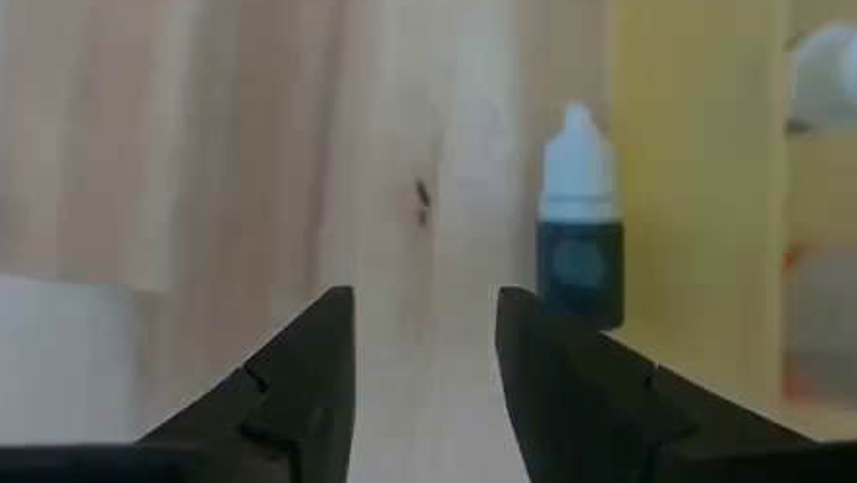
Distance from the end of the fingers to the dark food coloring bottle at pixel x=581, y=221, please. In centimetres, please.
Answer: 4.8 cm.
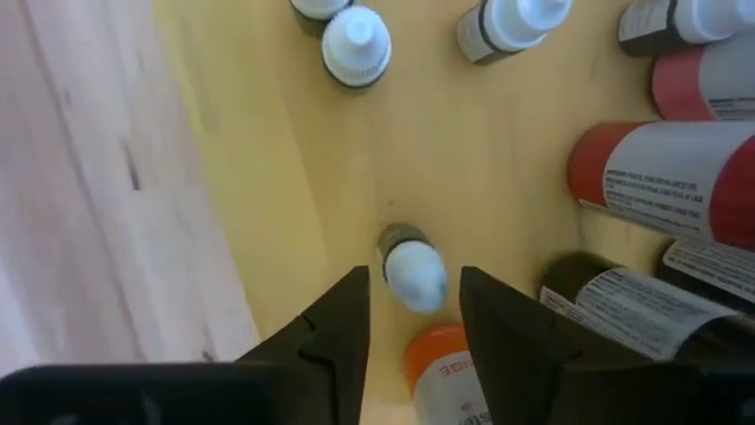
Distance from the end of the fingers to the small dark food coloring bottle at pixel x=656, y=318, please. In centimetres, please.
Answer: 6.9 cm.
